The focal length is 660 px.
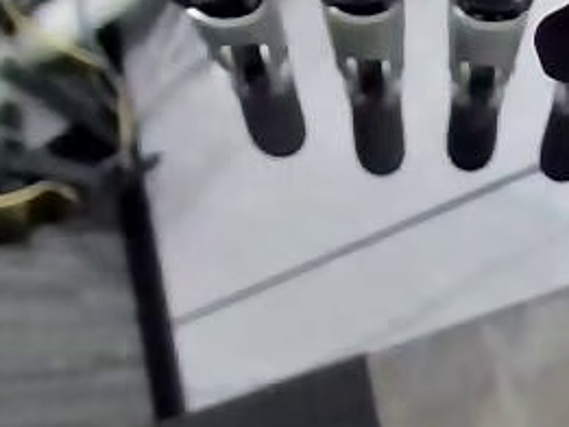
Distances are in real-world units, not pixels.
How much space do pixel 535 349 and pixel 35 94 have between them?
876mm

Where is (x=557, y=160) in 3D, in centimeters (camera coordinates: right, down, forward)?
(7.9, -1.6, 18.4)

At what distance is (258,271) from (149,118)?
0.940ft

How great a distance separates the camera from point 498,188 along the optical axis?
63.8cm

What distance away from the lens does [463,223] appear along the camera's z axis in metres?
0.656

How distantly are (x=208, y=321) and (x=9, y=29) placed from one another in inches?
16.83

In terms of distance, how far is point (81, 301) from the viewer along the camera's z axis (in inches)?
34.69

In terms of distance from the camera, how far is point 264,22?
13.5 cm

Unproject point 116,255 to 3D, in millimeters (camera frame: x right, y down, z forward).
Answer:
(-221, 61, 949)

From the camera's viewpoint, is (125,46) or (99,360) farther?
(125,46)

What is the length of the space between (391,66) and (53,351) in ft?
2.489

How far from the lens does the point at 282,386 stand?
158 millimetres

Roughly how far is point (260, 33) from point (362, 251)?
604 millimetres

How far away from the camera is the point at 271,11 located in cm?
13.6

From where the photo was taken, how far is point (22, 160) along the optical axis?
85.3 centimetres

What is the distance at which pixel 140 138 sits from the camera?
978 mm

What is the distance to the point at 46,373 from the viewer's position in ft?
2.658

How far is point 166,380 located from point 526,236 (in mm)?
517

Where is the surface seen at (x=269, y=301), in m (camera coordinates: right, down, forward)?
(-0.018, 0.107, 0.804)
